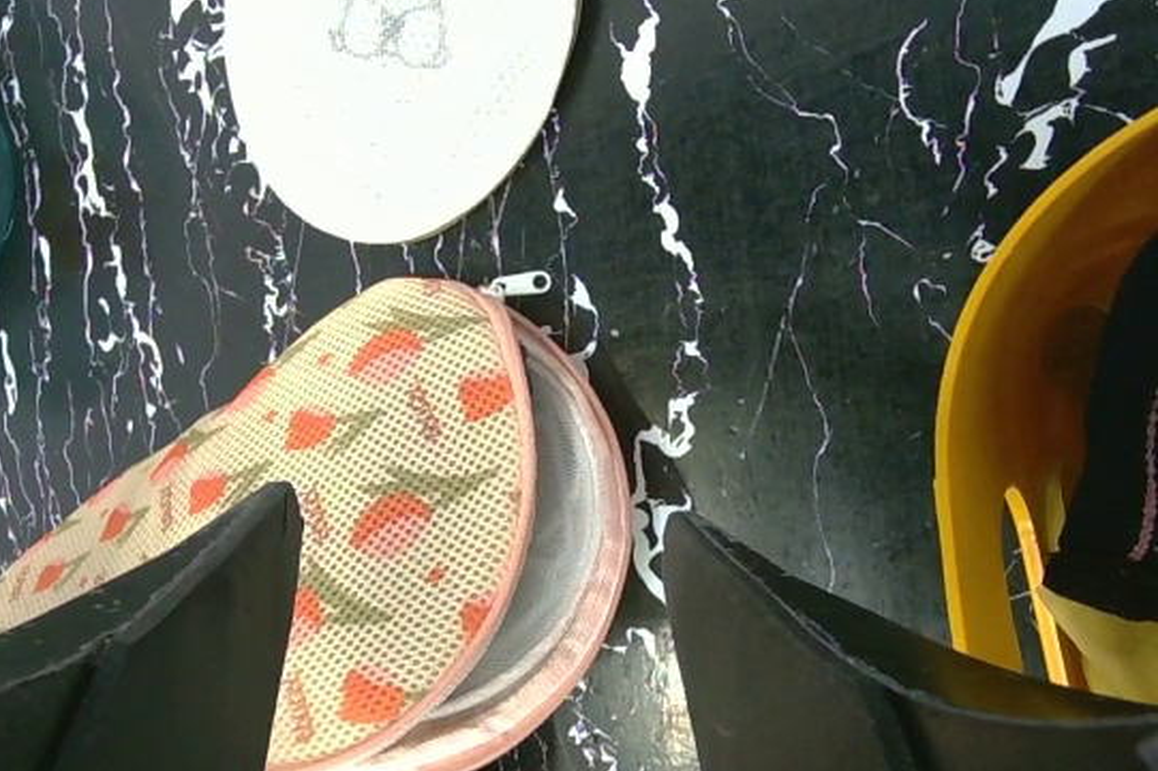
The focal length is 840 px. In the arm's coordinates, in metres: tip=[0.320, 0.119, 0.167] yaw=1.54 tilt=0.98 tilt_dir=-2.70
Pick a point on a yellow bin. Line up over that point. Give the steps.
Yellow bin: pixel (1041, 313)
Where the gripper would land: (739, 463)
Error right in the image ≈ 0.084 m
Error up in the image ≈ 0.039 m
Image right, in the arm's axes = (cos(yaw), sin(yaw)) = (cos(1.54), sin(1.54)) = (0.031, 1.000)
Image up, in the arm's axes = (-sin(yaw), cos(yaw)) = (-1.000, 0.031)
Move = error right × image right + error up × image up = 0.084 × (0.031, 1.000) + 0.039 × (-1.000, 0.031) = (-0.036, 0.085) m
Target = tip + move = (0.320, 0.119) + (-0.036, 0.085) = (0.284, 0.204) m
Length of the move = √((-0.036)² + 0.085²) = 0.092 m
Lined up to begin with (within 0.02 m)? 0.092 ≥ 0.02, so no
